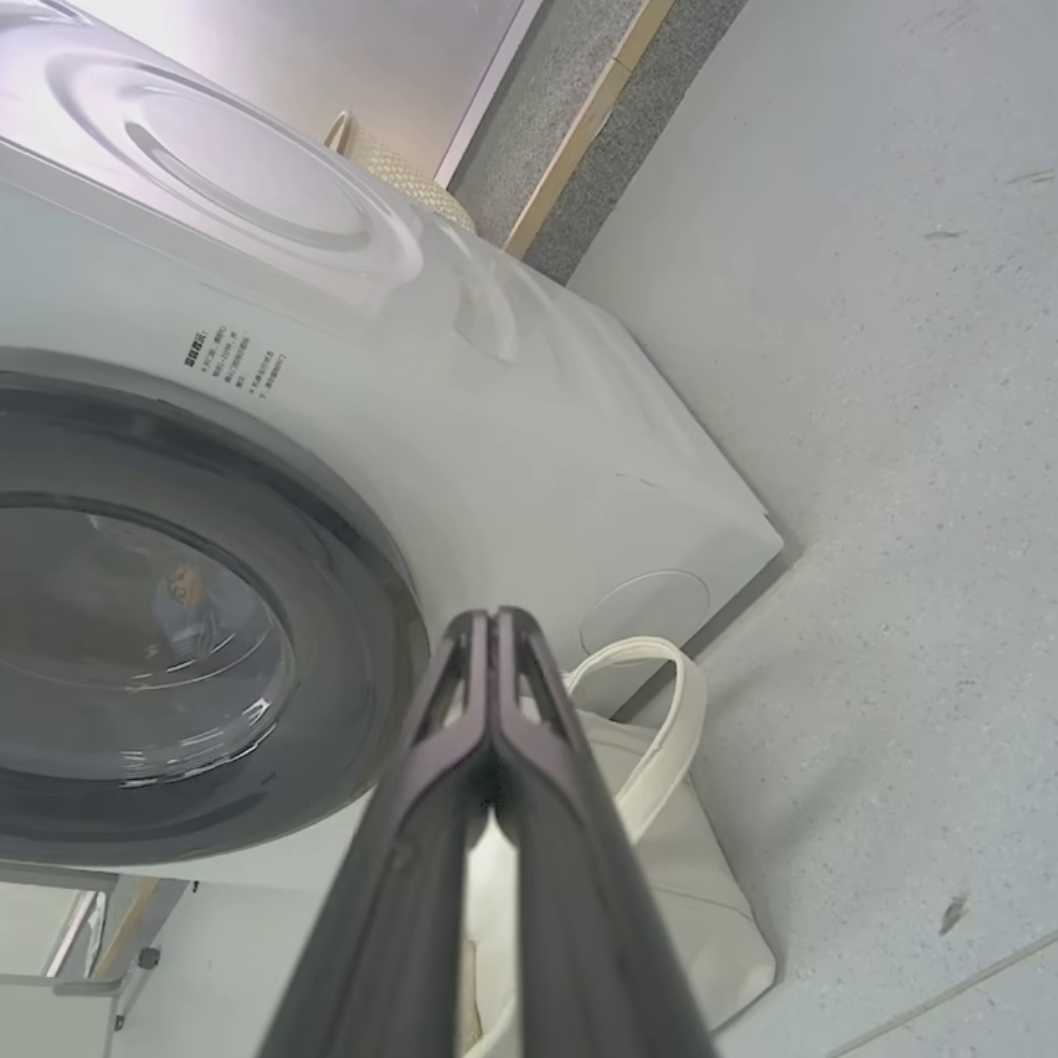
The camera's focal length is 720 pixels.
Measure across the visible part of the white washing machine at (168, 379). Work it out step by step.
Physical size ≈ 68.8 cm
Endpoints: (168, 62), (168, 873)
Apparent size = 873 − 62 = 811 px
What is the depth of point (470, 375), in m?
0.450
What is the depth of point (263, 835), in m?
0.613
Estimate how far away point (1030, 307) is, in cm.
49.2
